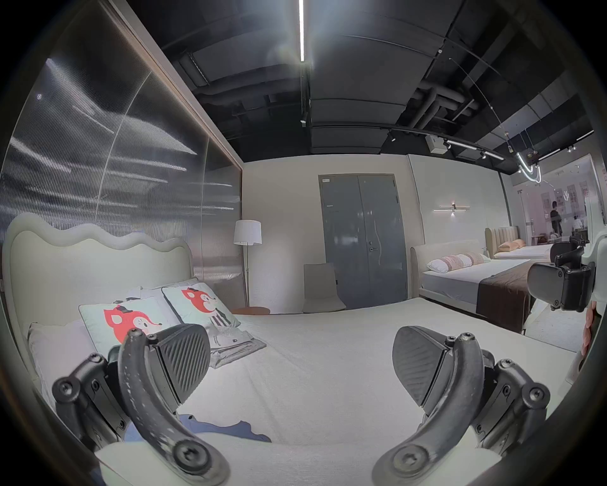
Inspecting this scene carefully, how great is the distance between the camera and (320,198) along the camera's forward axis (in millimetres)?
2979

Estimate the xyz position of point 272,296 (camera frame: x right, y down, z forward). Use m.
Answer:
(-0.509, 0.880, 2.817)

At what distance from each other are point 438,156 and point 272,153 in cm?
362.0

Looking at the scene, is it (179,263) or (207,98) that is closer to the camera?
(179,263)

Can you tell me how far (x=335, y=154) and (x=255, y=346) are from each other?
3210 mm

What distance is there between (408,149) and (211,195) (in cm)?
373.2

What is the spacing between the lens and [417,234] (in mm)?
2873

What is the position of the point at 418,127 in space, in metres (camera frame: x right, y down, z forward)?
(2.423, -2.426, 2.782)

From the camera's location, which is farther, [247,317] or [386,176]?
[386,176]

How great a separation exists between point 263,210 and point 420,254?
2809 millimetres

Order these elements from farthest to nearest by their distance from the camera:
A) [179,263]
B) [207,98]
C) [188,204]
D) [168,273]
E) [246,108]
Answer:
[246,108] → [207,98] → [188,204] → [179,263] → [168,273]

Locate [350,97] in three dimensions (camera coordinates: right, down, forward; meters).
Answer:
(0.563, -1.771, 1.681)

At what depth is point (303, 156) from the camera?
3049 mm

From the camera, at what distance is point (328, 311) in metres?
1.594

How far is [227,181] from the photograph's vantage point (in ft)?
8.144

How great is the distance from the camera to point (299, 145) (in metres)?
3.076

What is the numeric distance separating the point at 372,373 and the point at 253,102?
381.9 centimetres

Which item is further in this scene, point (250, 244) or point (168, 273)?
point (250, 244)

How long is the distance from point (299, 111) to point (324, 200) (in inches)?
72.78

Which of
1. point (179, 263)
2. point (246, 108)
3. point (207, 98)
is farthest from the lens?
point (246, 108)

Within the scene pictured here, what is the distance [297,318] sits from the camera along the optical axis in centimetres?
122.0

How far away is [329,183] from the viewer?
2.998m

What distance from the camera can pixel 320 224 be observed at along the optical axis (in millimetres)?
2940
